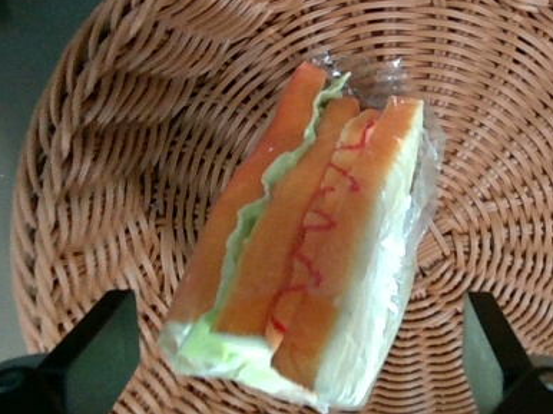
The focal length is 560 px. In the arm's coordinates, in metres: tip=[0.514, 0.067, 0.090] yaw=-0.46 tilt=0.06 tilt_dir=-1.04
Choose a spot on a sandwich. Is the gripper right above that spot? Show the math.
Sandwich: at (307, 248)
Spot straight below the gripper: (305, 302)
Offset right in the image ≈ 0.002 m
Offset up in the image ≈ 0.023 m
Image right, in the arm's axes = (cos(yaw), sin(yaw)) = (cos(-0.46), sin(-0.46)) = (0.896, -0.444)
Image up, in the arm's axes = (-sin(yaw), cos(yaw)) = (0.444, 0.896)
Move = offset right * image right + offset up * image up = 0.002 * (0.896, -0.444) + 0.023 * (0.444, 0.896) = (0.012, 0.020) m
New position = tip + move = (0.514, 0.067) + (0.012, 0.020) = (0.526, 0.087) m
Length of the move = sqrt(0.012^2 + 0.020^2) = 0.023 m
Lined up (within 0.02 m)? 0.023 >= 0.02, so no
